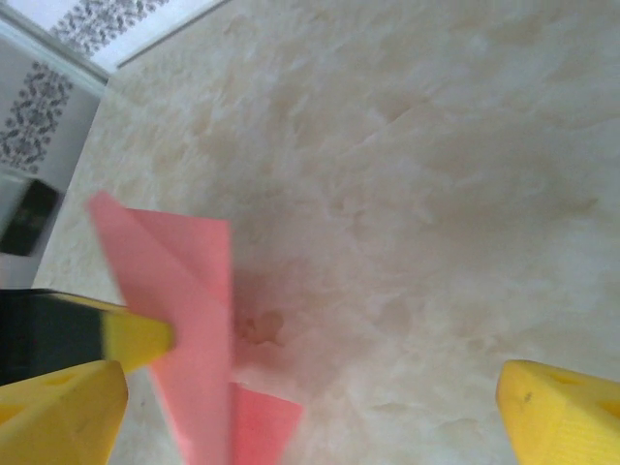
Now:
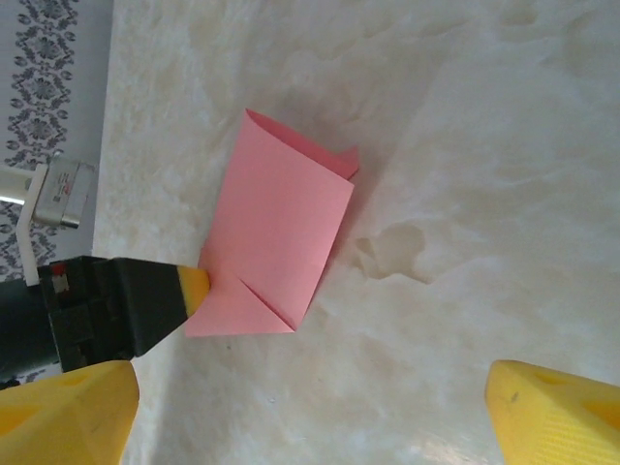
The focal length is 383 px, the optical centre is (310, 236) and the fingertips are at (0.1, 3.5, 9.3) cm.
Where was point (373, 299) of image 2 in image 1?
[251, 358]
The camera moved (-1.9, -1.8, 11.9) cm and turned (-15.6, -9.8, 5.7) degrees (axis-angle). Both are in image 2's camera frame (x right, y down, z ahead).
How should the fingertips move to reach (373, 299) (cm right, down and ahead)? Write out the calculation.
Match in image 1: (251, 358)
Lens distortion: small
Corrected for the turn = (251, 358) rotated by (15.6, 9.8, -5.7) degrees = (325, 251)
Shift in x = 325 - 373 = -48 px
Pixels from centre = 325 - 310 = 15 px
Depth = (focal length × move right - pixels from centre × move ahead) / shift = (383 × (-1.9) - 15 × 11.9) / (-48) = (-727.7 - 178.5) / (-48) = -906.2 / (-48) = 18.9 cm
Right of the camera = (x - centre x) × depth / focal length = (373 - 310) × 18.9 / 383 = 3.1 cm
Down from the camera = (y - centre y) × depth / focal length = (299 - 236) × 18.9 / 383 = 3.1 cm
Offset = (right, down, depth) - fingertips = (3.1, 3.1, 18.9) - (0.1, 3.5, 9.3) = (3.0, -0.4, 9.6) cm
Between the fingers? no
